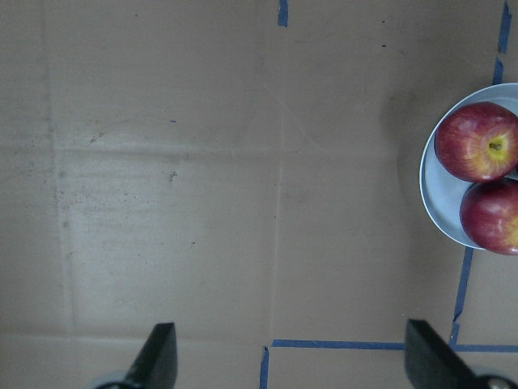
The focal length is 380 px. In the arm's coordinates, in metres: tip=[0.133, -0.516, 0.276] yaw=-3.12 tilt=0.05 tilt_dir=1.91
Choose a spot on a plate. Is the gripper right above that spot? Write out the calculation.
Plate: pixel (443, 190)
Going straight down, the gripper lands at: (269, 209)
Error right in the picture ~ 0.197 m
Error up in the picture ~ 0.018 m
Picture right, in the arm's axes = (cos(yaw), sin(yaw)) = (cos(-3.12), sin(-3.12)) = (-1.000, -0.022)
Picture up, in the arm's axes = (-sin(yaw), cos(yaw)) = (0.022, -1.000)
Move = error right * picture right + error up * picture up = 0.197 * (-1.000, -0.022) + 0.018 * (0.022, -1.000) = (-0.197, -0.022) m
Goal = tip + move = (0.133, -0.516) + (-0.197, -0.022) = (-0.064, -0.538) m
Length of the move = sqrt((-0.197)**2 + (-0.022)**2) = 0.198 m
Lined up (within 0.02 m)? 0.198 >= 0.02, so no
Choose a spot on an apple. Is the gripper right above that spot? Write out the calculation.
Apple: pixel (475, 145)
Going straight down, the gripper lands at: (269, 209)
Error right in the picture ~ 0.193 m
Error up in the picture ~ 0.071 m
Picture right, in the arm's axes = (cos(yaw), sin(yaw)) = (cos(-3.12), sin(-3.12)) = (-1.000, -0.022)
Picture up, in the arm's axes = (-sin(yaw), cos(yaw)) = (0.022, -1.000)
Move = error right * picture right + error up * picture up = 0.193 * (-1.000, -0.022) + 0.071 * (0.022, -1.000) = (-0.191, -0.075) m
Goal = tip + move = (0.133, -0.516) + (-0.191, -0.075) = (-0.058, -0.591) m
Length of the move = sqrt((-0.191)**2 + (-0.075)**2) = 0.205 m
Lined up (within 0.02 m)? 0.205 >= 0.02, so no
